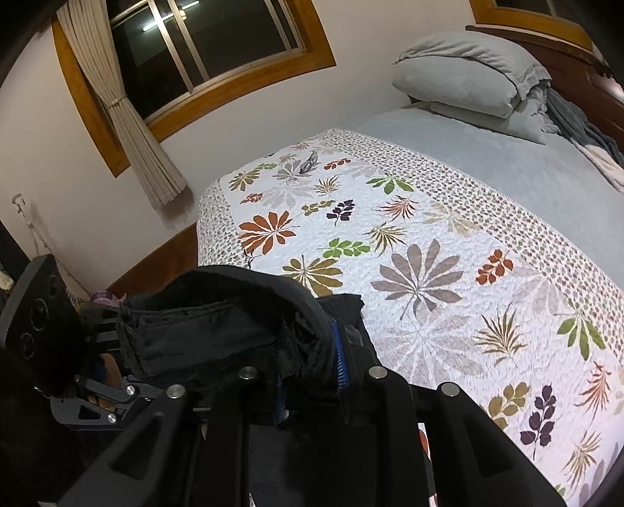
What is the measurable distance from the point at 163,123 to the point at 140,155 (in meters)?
0.268

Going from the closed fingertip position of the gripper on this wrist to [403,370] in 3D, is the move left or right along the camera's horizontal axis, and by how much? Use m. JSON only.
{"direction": "right", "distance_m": 0.129}

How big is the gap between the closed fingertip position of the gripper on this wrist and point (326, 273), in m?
0.341

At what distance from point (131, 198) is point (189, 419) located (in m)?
1.748

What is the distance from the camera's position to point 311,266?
19.41 inches

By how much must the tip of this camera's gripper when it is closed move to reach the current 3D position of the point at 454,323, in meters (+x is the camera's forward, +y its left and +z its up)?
(0.189, -0.223, -0.054)

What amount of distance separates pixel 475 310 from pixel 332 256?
0.981 feet

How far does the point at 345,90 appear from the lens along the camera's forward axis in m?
1.395

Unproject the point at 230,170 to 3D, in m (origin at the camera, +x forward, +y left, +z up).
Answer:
(1.451, 0.541, 0.638)

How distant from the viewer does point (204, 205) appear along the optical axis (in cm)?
88.2

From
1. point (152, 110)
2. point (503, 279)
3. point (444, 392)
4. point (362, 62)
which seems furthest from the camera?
point (362, 62)

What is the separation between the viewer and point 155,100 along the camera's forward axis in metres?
1.019

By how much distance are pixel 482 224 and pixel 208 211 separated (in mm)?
871

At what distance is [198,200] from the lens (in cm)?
147.8

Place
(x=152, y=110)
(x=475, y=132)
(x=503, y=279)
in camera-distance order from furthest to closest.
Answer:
(x=152, y=110)
(x=475, y=132)
(x=503, y=279)

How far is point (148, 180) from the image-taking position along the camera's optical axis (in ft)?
3.664

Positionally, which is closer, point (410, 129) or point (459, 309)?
point (459, 309)

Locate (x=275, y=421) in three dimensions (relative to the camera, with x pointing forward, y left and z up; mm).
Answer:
(72, 13, -56)

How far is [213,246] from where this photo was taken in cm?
64.3

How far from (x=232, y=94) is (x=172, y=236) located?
107.5 cm

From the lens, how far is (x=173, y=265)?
159.0 cm

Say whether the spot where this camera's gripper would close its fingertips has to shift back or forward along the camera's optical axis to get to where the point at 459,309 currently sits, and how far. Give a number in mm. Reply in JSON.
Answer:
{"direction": "forward", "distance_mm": 201}

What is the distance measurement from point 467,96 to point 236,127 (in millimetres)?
1319

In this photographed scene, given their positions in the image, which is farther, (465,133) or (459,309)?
(465,133)

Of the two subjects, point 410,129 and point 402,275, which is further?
point 410,129

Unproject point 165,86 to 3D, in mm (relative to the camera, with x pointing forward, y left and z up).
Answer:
(990, 931, 1147)

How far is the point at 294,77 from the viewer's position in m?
1.227
